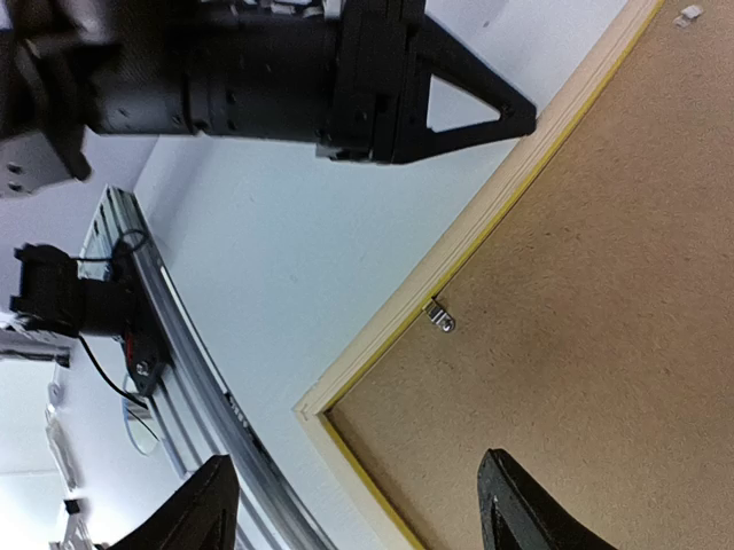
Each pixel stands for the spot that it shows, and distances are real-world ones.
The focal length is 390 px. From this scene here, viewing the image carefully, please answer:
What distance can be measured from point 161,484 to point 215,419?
133 mm

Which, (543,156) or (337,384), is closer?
(543,156)

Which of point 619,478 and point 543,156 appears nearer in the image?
point 619,478

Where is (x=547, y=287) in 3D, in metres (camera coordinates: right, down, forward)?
(0.091, 0.005, 0.176)

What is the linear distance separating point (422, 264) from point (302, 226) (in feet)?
0.326

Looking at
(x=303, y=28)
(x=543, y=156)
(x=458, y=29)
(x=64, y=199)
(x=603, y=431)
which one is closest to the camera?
(x=303, y=28)

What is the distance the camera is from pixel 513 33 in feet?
0.656

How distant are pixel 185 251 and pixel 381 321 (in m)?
0.235

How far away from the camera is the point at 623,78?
16.0 cm

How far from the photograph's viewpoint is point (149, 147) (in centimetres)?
46.3

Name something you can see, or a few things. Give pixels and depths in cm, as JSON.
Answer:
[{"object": "backing board", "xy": [596, 264], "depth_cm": 16.2}]

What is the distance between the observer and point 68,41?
9.3cm

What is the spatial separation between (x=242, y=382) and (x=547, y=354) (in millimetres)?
222

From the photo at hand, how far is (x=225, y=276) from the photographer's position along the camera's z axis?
31.9 cm

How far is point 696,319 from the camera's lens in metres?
0.129

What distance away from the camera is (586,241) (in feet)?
0.546

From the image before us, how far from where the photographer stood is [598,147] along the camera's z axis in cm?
16.6

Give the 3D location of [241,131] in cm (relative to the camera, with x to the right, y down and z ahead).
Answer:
(-4.7, -5.7, 14.5)
